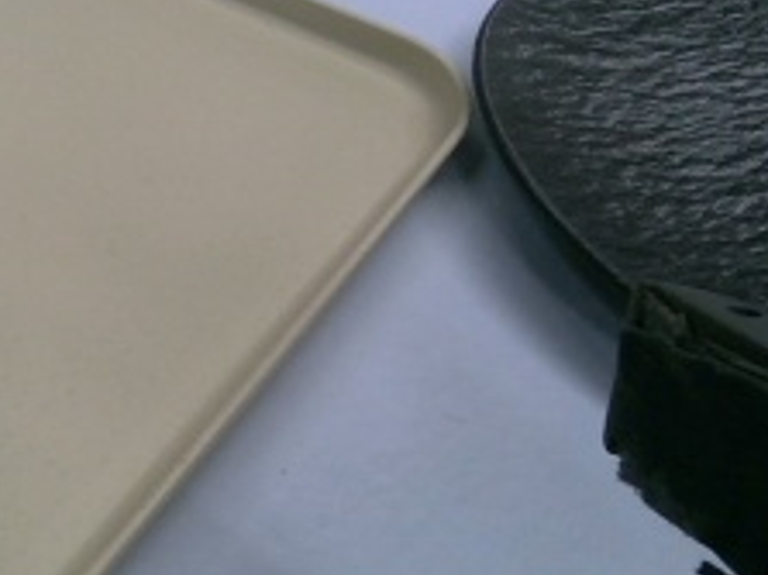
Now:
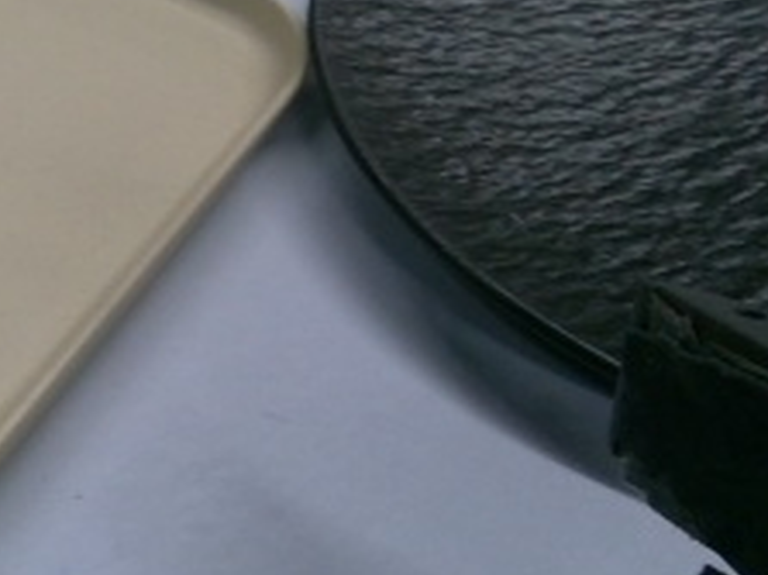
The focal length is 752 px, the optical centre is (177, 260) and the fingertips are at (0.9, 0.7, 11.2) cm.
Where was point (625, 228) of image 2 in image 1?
out of view
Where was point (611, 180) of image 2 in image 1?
[758, 232]
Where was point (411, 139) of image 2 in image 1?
[573, 183]
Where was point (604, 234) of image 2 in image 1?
[758, 278]
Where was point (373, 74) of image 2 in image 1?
[532, 124]
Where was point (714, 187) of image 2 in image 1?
out of view
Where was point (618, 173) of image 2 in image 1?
[765, 226]
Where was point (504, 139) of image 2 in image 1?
[655, 189]
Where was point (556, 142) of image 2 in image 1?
[704, 195]
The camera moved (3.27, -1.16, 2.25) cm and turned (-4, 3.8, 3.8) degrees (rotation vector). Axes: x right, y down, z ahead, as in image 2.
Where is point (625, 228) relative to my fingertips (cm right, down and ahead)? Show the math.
Same point in image 1: out of view, so can't triangulate
Depth ≈ 16.8 cm
Right of the camera = (x - centre x) * depth / focal length = (625 - 177) * 16.8 / 752 = 10.0 cm
Down from the camera = (y - centre y) * depth / focal length = (228 - 260) * 16.8 / 752 = -0.7 cm
From the fingertips = (right, down, depth) - fingertips = (10.0, -0.7, 16.8) - (0.9, 0.7, 11.2) = (9.1, -1.4, 5.6) cm
If I closed now, would that point be between the fingertips? no
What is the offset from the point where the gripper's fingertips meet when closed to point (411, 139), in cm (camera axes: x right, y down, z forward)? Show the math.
Same point in image 1: (573, 183)
Lens distortion: small
Corrected for the turn = (573, 183) rotated by (4, -3.8, -3.8) degrees = (508, 109)
Parallax in x = 508 - 411 = 97 px
Pixels from centre = 508 - 177 = 331 px
Depth = (focal length * move right - pixels from centre * move ahead) / parallax = (752 * 3.27 - 331 * 2.25) / 97 = (2459.04 - 744.75) / 97 = 1714.29 / 97 = 17.7 cm
Right of the camera = (x - centre x) * depth / focal length = (411 - 177) * 17.7 / 752 = 5.5 cm
Down from the camera = (y - centre y) * depth / focal length = (139 - 260) * 17.7 / 752 = -2.8 cm
From the fingertips = (right, down, depth) - fingertips = (5.5, -2.8, 17.7) - (0.9, 0.7, 11.2) = (4.6, -3.5, 6.5) cm
If I closed now, would that point be between the fingertips? no
